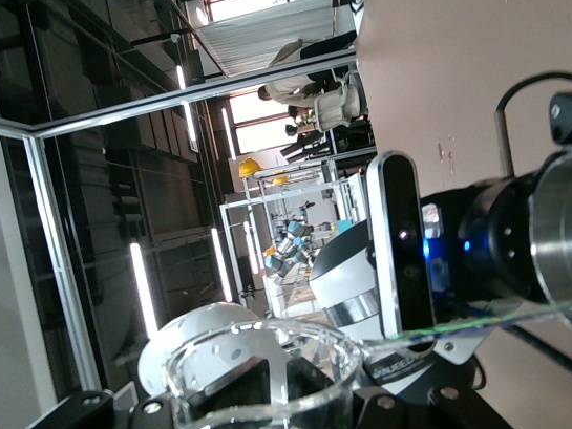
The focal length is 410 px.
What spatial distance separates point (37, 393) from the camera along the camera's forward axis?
7.853 feet

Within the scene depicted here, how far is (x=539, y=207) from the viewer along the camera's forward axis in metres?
0.175

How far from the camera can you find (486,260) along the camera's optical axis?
0.183 m

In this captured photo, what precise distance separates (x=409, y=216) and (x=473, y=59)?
1.307 ft

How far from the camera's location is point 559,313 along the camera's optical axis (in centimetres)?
16.8

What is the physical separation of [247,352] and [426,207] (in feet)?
0.398

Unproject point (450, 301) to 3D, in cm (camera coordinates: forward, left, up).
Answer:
(19.9, -8.3, -4.4)

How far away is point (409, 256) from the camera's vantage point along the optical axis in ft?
0.604

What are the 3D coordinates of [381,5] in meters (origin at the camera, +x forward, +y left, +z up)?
(0.886, -0.212, 0.463)

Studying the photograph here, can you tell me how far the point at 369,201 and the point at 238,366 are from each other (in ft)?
0.322

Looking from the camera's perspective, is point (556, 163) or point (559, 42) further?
point (559, 42)

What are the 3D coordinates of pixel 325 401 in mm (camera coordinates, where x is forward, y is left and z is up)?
(109, -11, -50)

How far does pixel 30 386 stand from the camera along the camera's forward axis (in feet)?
7.842

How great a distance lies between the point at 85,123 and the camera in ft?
4.612

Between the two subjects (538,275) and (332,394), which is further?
(538,275)

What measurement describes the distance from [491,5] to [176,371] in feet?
1.545

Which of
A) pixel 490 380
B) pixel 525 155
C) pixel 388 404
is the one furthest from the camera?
pixel 490 380

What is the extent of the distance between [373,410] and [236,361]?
0.053 m

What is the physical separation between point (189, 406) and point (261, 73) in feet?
4.425

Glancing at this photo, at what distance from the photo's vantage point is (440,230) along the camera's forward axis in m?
0.204

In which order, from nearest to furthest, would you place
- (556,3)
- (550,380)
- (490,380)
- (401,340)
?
1. (401,340)
2. (556,3)
3. (550,380)
4. (490,380)

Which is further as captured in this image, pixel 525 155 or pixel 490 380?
pixel 490 380

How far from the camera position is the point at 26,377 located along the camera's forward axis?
7.842 feet
